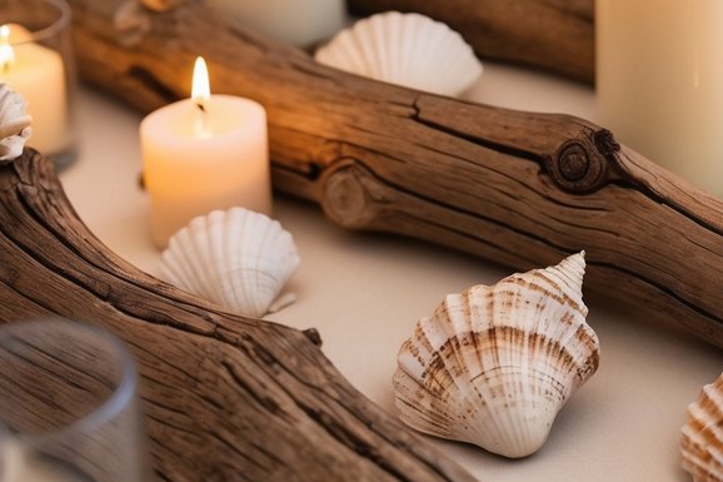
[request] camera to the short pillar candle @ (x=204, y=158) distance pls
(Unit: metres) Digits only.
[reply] 1.094
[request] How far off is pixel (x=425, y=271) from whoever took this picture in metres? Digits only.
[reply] 1.092
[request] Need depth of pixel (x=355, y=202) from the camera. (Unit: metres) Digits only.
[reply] 1.099
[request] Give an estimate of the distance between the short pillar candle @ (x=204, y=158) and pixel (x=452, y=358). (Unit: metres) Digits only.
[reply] 0.183
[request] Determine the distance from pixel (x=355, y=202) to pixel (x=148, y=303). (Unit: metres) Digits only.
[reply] 0.146
